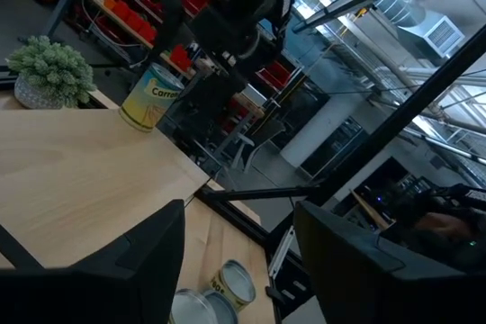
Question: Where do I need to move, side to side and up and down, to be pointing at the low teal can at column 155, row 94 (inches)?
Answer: 4 inches left / 0 inches up

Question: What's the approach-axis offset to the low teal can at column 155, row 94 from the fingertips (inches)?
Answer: Around 15 inches

